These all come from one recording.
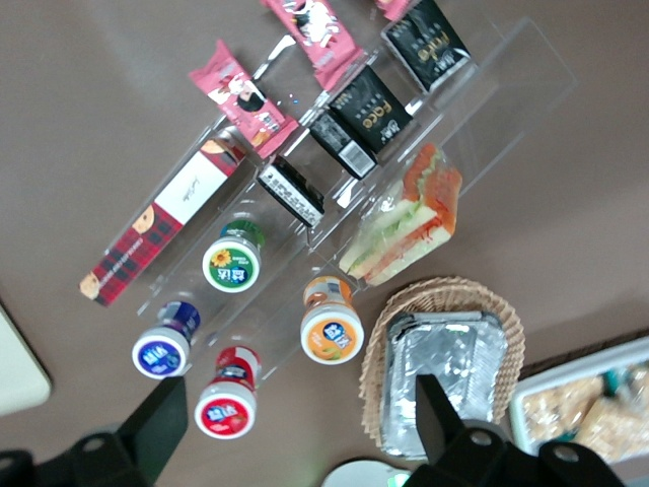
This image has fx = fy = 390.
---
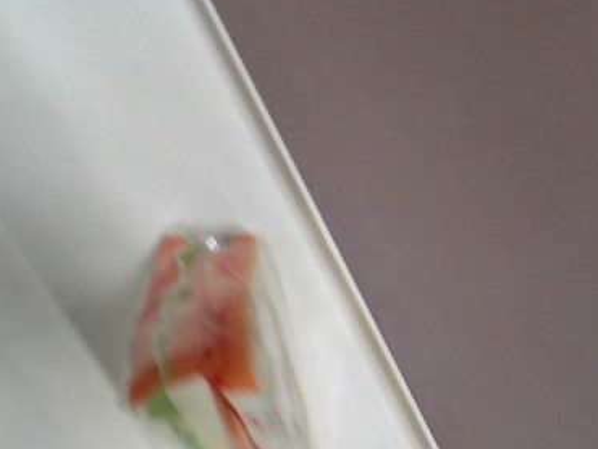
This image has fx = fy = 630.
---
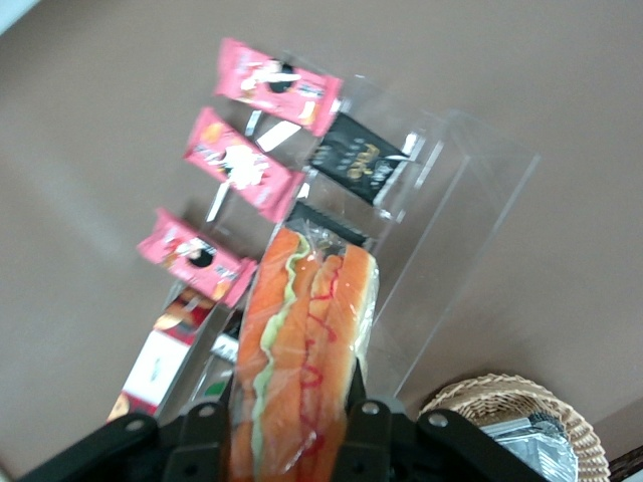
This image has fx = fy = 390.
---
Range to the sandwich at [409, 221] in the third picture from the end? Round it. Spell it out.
Twenty-nine centimetres

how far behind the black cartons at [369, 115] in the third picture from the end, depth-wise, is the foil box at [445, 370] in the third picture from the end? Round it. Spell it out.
Nineteen centimetres

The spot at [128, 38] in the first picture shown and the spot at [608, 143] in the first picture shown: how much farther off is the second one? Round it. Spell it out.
Seven centimetres

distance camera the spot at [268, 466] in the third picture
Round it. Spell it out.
Ten centimetres

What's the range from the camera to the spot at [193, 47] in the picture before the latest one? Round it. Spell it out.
Twenty-nine centimetres

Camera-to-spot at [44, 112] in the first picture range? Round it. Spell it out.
Forty-eight centimetres

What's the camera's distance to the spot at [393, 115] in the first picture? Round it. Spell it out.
Thirty-nine centimetres

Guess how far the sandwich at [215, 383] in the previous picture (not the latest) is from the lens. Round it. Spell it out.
Twenty-one centimetres

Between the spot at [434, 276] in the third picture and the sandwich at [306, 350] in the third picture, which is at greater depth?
The spot at [434, 276] in the third picture

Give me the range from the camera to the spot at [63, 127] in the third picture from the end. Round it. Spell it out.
Forty-nine centimetres

